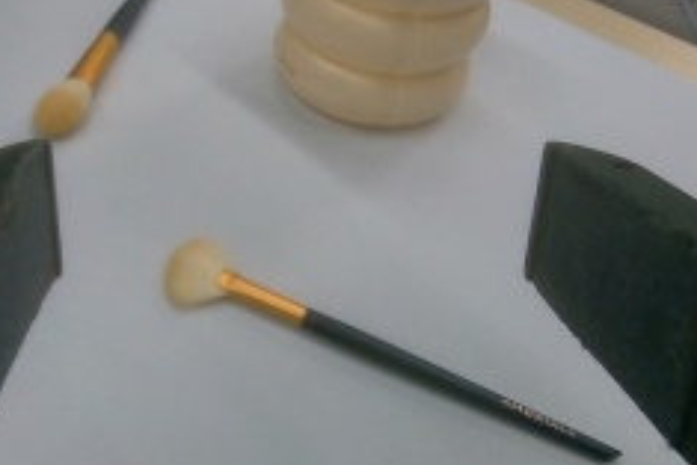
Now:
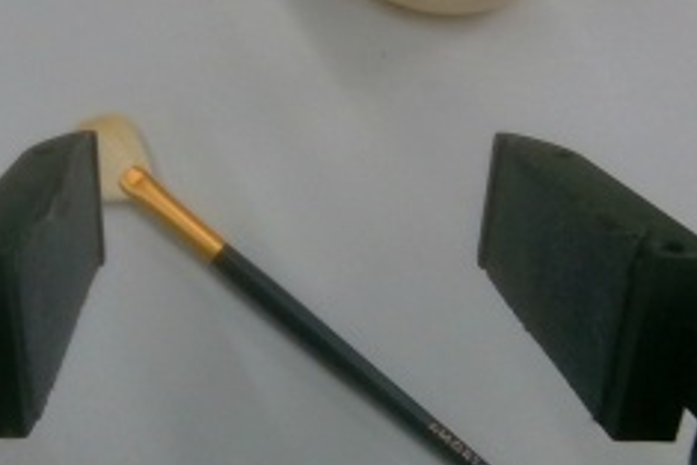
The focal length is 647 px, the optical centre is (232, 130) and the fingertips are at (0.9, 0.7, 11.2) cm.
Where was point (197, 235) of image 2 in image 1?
[284, 307]
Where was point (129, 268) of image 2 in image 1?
[231, 343]
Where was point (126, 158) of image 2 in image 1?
[215, 265]
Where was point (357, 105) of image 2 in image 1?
[367, 197]
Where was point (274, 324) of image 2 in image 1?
[361, 359]
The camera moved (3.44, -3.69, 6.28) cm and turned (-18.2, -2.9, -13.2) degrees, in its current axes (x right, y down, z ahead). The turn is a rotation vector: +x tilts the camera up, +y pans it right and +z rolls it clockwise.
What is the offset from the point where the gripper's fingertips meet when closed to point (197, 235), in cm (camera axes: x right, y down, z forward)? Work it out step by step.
Same point in image 1: (284, 307)
Lens distortion: small
Corrected for the turn = (284, 307) rotated by (18.2, 2.9, 13.2) degrees = (297, 110)
Shift in y = 110 − 235 = -125 px
Pixels from centre = 110 − 130 = -20 px
Depth = (focal length × move down − pixels from centre × move ahead) ÷ shift = (647 × (-3.69) − (-20) × 6.28) ÷ (-125) = (-2387.43 − (-125.6)) ÷ (-125) = -2261.83 ÷ (-125) = 18.1 cm
Right of the camera = (x − centre x) × depth ÷ focal length = (197 − 232) × 18.1 ÷ 647 = -1.0 cm
Down from the camera = (y − centre y) × depth ÷ focal length = (235 − 130) × 18.1 ÷ 647 = 2.9 cm
From the fingertips = (right, down, depth) − fingertips = (-1.0, 2.9, 18.1) − (0.9, 0.7, 11.2) = (-1.9, 2.2, 6.9) cm
Would closing now pinch that exact spot? no
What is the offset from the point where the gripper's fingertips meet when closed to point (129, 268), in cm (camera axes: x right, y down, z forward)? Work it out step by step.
Same point in image 1: (231, 343)
Lens distortion: small
Corrected for the turn = (231, 343) rotated by (18.2, 2.9, 13.2) degrees = (240, 130)
Shift in y = 130 − 268 = -138 px
Pixels from centre = 130 − 130 = 0 px
Depth = (focal length × move down − pixels from centre × move ahead) ÷ shift = (647 × (-3.69) − 0 × 6.28) ÷ (-138) = (-2387.43 − 0) ÷ (-138) = -2387.43 ÷ (-138) = 17.3 cm
Right of the camera = (x − centre x) × depth ÷ focal length = (129 − 232) × 17.3 ÷ 647 = -2.8 cm
Down from the camera = (y − centre y) × depth ÷ focal length = (268 − 130) × 17.3 ÷ 647 = 3.7 cm
From the fingertips = (right, down, depth) − fingertips = (-2.8, 3.7, 17.3) − (0.9, 0.7, 11.2) = (-3.7, 3.0, 6.1) cm
Would closing now pinch that exact spot? no
